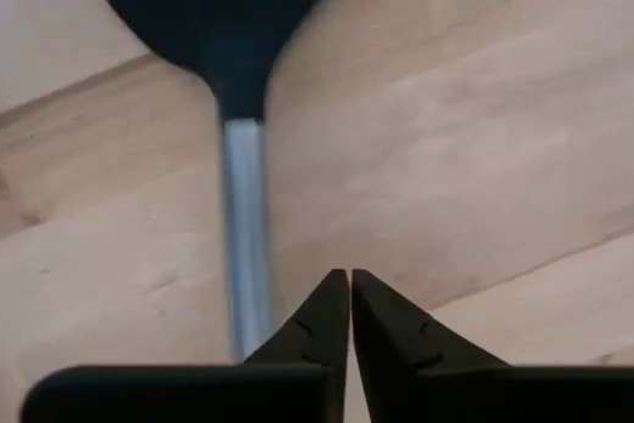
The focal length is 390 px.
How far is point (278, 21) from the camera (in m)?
0.148
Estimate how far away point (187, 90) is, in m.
0.152
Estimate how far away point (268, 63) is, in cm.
14.7
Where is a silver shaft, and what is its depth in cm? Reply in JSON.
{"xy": [246, 218], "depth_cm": 15.0}
